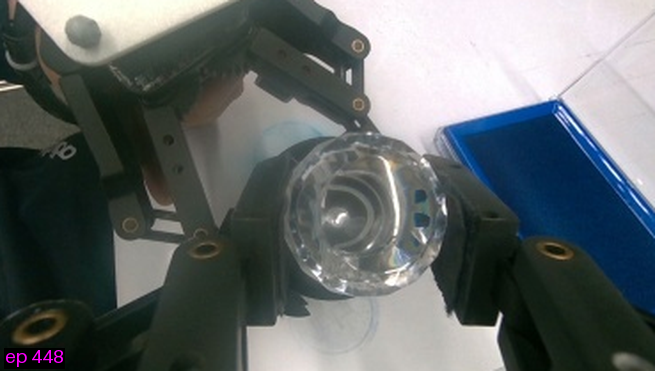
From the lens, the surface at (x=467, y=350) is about 7.2 in away.
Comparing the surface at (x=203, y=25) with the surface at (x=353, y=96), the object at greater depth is the surface at (x=353, y=96).
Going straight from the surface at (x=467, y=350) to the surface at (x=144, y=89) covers 6.9 in.
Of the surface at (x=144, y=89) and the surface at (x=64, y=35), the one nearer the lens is the surface at (x=64, y=35).
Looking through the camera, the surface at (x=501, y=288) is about 3.1 in away.
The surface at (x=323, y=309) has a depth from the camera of 7.4 in.
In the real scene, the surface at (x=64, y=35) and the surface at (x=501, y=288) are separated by 4.0 in, point to point.
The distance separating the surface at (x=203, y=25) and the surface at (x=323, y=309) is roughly 5.3 in.
